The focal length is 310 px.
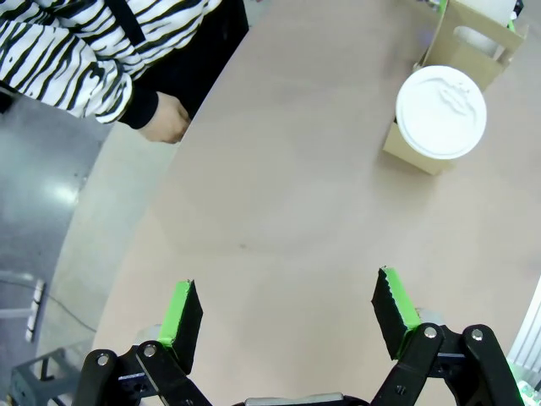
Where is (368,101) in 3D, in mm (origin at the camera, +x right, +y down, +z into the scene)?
(146, -158, 426)

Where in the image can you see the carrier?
[486, 35]

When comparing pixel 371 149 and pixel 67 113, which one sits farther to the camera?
pixel 67 113

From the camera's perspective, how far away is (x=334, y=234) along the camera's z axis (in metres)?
0.404

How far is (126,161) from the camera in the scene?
5.126 ft

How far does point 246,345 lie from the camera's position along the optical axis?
0.401 meters

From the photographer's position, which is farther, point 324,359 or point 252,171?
point 252,171

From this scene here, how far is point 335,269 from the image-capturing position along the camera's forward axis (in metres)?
0.396

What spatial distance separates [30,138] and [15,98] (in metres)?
0.726

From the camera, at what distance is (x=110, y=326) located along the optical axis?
1.475 feet

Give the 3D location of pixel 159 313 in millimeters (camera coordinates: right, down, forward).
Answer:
(-172, 163, 435)

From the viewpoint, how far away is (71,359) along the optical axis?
4.760 ft

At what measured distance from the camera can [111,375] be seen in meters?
0.079

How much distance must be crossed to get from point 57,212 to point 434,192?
201.4 cm

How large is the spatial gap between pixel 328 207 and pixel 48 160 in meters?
2.125

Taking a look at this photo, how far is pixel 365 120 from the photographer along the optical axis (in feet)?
1.384

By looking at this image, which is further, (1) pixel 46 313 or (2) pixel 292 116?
(1) pixel 46 313

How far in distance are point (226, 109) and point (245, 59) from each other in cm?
10.0
